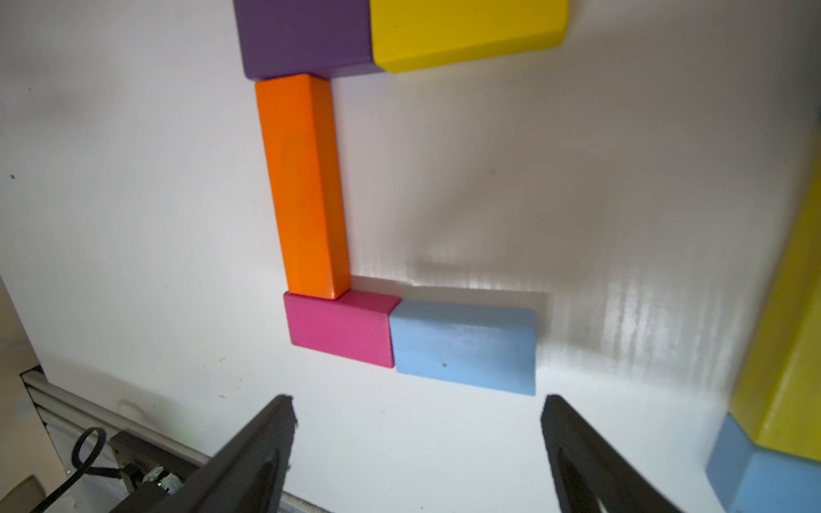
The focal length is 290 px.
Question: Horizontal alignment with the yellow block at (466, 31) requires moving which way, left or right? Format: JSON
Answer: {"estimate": "right"}

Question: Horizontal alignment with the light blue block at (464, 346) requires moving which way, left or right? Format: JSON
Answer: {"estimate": "right"}

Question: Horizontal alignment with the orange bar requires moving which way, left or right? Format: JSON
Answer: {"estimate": "left"}

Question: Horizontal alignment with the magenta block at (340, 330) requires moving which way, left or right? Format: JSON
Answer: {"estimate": "left"}

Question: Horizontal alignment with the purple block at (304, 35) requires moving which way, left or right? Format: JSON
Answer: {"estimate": "left"}

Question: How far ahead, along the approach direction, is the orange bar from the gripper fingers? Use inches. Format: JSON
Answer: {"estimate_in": 2.4}

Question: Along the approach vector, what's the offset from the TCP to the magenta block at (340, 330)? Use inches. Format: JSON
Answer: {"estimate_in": 1.8}

